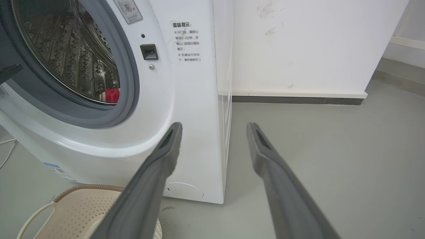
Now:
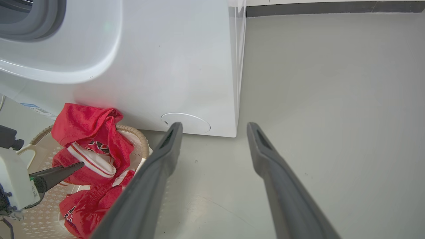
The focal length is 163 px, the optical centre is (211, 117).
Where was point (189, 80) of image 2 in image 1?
[192, 163]
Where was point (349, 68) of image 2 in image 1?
[309, 148]
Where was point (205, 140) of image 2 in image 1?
[197, 205]
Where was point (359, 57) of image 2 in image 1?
[316, 139]
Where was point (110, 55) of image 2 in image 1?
[144, 145]
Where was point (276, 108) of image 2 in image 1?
[255, 179]
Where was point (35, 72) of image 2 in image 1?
[79, 146]
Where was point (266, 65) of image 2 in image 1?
[247, 142]
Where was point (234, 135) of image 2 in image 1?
[222, 202]
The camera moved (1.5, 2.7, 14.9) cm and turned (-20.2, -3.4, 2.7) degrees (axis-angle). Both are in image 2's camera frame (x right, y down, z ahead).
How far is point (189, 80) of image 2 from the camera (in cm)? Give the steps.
In image 1: (192, 163)
Lens distortion: small
Without the rotation = (192, 163) rotated by (20.2, 3.4, -2.7) degrees = (203, 105)
Parallax in y = 105 - 80 = 25 px
Pixels from centre = 105 - 117 = -12 px
Depth = (focal length × move down - pixels from centre × move ahead) / parallax = (163 × 2.7 - (-12) × 14.9) / 25 = (440.1 - (-178.8)) / 25 = 618.9 / 25 = 24.8 cm
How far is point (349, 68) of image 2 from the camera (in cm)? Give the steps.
In image 1: (309, 148)
Lens distortion: too large to triangulate
Depth ≈ 49.4 cm
